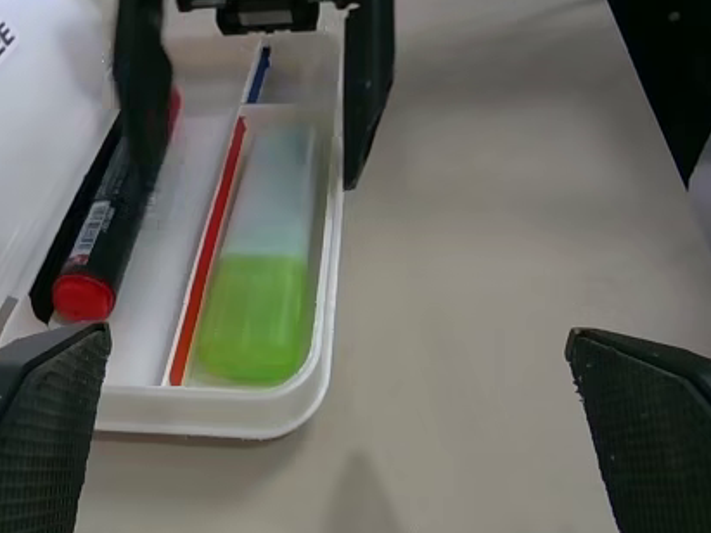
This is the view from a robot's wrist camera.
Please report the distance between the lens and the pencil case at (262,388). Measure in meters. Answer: About 0.17 m
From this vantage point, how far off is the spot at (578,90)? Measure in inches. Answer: About 11 in
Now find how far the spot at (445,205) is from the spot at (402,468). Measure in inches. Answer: About 4 in
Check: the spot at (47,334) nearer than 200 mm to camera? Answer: Yes
